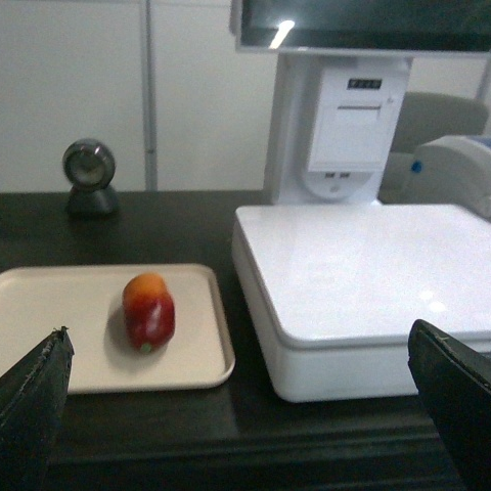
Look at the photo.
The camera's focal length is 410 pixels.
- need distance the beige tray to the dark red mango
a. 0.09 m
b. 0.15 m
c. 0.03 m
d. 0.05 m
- b
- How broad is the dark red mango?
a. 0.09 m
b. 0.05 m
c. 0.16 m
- b
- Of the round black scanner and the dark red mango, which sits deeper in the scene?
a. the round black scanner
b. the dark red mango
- a
